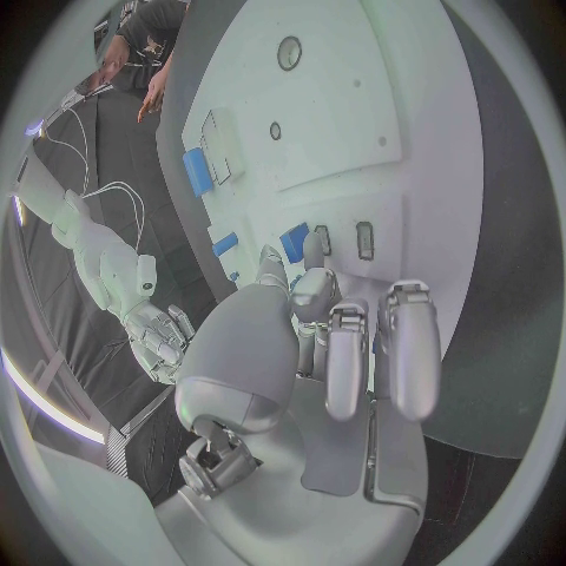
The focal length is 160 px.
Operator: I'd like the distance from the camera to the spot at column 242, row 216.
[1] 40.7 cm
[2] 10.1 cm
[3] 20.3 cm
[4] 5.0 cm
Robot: 3
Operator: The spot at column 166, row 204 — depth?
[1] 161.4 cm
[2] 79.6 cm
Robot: 2
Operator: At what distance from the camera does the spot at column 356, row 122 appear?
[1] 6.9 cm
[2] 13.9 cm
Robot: 1
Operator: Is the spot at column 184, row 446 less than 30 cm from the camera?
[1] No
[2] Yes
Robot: 1
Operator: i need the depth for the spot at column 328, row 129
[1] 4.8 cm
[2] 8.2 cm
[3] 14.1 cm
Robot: 2
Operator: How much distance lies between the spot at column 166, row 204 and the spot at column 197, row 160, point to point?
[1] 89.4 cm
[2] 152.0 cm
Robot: 1
